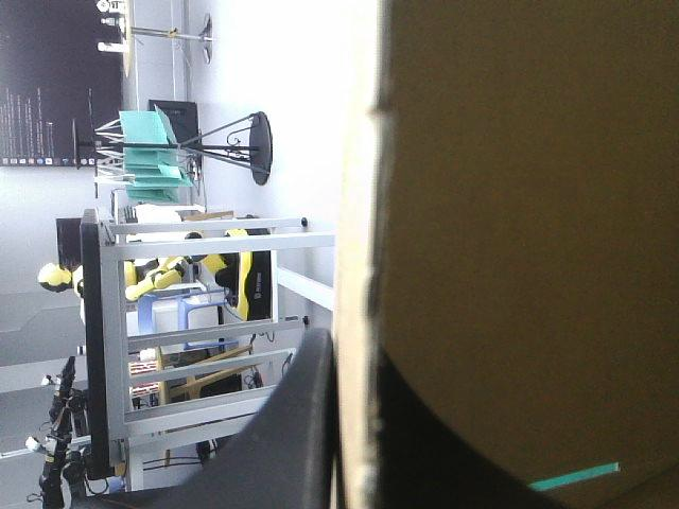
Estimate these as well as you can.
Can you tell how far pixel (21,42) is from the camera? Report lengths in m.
3.78 m
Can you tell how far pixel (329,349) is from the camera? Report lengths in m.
0.10 m
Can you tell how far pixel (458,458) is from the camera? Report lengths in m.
0.07 m
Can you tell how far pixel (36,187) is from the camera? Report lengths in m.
4.09 m
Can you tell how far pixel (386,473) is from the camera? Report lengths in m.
0.07 m
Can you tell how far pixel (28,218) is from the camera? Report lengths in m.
4.11 m
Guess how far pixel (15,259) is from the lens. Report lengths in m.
4.15 m
